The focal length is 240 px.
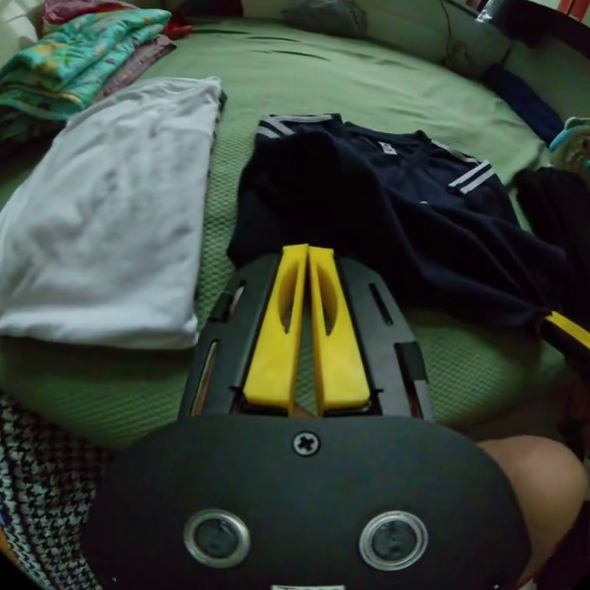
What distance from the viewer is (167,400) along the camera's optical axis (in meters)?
0.170

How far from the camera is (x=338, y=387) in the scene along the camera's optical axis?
68 millimetres

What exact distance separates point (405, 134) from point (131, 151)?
385 mm

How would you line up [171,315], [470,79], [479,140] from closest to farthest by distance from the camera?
[171,315] → [479,140] → [470,79]

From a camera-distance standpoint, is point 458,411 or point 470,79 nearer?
point 458,411

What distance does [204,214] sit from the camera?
213mm

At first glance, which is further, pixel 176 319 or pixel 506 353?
pixel 506 353

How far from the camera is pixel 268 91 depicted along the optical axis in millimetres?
309

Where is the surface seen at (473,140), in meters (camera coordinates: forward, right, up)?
(0.345, 0.378, 0.315)

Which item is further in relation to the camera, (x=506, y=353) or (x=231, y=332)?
(x=506, y=353)

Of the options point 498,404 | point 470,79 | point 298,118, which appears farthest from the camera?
point 470,79

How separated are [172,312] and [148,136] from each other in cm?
18.3

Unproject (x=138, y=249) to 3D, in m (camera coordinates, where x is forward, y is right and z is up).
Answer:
(0.168, -0.126, 0.032)

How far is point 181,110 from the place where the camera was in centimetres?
19.8

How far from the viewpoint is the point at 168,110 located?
196mm

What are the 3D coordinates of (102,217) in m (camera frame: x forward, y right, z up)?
(0.162, -0.169, 0.060)

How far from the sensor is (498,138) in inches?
15.03

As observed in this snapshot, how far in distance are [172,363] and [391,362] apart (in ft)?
0.555

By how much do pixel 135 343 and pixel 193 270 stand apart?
0.233 feet

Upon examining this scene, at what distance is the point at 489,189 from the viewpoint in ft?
0.849

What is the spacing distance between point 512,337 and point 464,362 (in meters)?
0.083

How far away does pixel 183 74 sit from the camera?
13.14 inches

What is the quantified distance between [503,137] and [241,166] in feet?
2.353
